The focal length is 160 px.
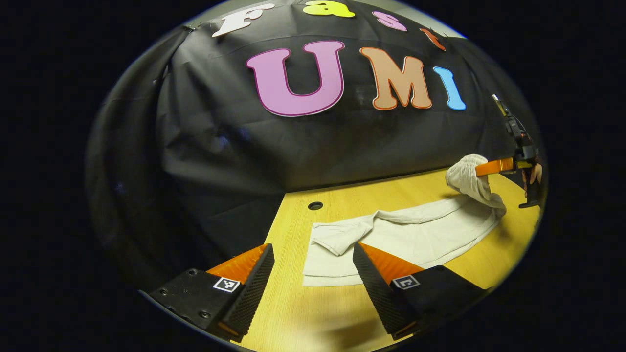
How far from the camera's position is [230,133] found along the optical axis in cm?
44.8

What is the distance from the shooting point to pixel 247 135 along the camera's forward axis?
0.463 metres

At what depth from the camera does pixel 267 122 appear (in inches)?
17.72

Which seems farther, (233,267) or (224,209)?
(224,209)

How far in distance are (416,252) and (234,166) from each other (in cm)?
61.2

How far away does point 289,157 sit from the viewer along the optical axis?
52.6 centimetres

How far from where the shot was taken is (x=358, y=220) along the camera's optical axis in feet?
1.341

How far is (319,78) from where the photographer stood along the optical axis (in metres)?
0.390

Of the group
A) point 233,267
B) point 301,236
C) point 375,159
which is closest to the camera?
point 233,267

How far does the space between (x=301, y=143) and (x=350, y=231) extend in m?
0.343

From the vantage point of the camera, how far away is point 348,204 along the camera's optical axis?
1.667 ft

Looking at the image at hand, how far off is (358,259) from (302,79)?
51.0cm

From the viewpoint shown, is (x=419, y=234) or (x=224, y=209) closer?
(x=419, y=234)

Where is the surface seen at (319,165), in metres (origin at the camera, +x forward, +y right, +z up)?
(0.556, 0.023, 0.058)

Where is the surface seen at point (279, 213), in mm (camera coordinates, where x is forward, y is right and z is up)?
(520, -118, -132)

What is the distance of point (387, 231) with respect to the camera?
1.081ft

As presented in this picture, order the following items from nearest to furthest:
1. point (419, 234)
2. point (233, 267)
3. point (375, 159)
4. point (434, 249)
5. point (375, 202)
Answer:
point (233, 267)
point (434, 249)
point (419, 234)
point (375, 202)
point (375, 159)

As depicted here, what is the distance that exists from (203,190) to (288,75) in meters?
0.574

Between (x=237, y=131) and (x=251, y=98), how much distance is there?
5.16 inches

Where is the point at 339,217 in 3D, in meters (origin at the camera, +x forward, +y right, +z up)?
(0.443, 0.077, -0.127)

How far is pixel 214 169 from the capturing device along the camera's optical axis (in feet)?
1.629

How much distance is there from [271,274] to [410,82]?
2.668 ft
